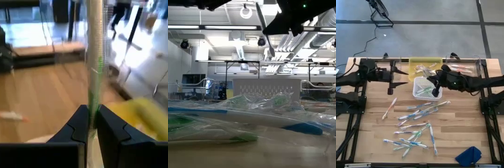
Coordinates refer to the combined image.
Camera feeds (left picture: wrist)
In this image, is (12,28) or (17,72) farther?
(12,28)

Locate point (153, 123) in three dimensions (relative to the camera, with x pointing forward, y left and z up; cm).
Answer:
(40.1, -18.1, -10.3)

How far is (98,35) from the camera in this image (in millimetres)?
89

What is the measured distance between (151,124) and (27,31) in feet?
10.210

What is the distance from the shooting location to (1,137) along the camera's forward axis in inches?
13.09

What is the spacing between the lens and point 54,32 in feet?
9.894

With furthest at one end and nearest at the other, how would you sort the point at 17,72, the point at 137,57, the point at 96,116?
the point at 137,57 > the point at 17,72 > the point at 96,116

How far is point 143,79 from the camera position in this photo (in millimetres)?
2176

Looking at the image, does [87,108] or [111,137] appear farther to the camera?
[87,108]

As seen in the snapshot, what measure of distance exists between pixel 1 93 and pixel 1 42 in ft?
0.551

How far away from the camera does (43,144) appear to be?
0.113ft

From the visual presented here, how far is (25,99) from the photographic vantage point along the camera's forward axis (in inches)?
17.11

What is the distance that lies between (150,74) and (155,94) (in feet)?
1.593

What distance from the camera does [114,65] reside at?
1.835 feet

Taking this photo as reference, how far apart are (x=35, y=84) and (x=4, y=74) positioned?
0.392 feet

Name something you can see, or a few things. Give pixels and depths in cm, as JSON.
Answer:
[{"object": "wrapped toothbrush", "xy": [90, 112], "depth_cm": 9.5}]

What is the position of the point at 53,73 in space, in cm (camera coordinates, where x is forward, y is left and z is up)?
(55.2, 11.2, 3.9)

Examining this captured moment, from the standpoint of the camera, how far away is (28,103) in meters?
0.422
